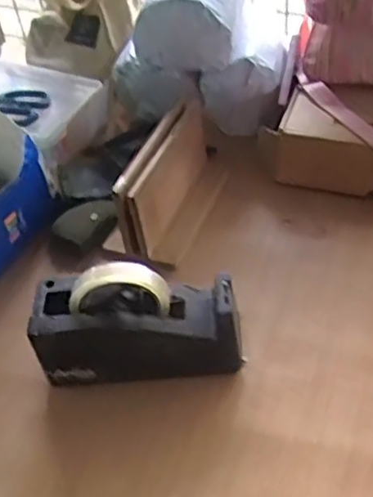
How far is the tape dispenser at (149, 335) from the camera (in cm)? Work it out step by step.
Edge pixels: (26, 331), (240, 322)
True span: about 21.4 cm
Apparent span = sqrt((240 - 26)^2 + (331 - 322)^2) = 214 px
Focal length: about 650 px
Depth = focal length * true span / apparent span = 650 * 21.4 / 214 = 65.0 cm
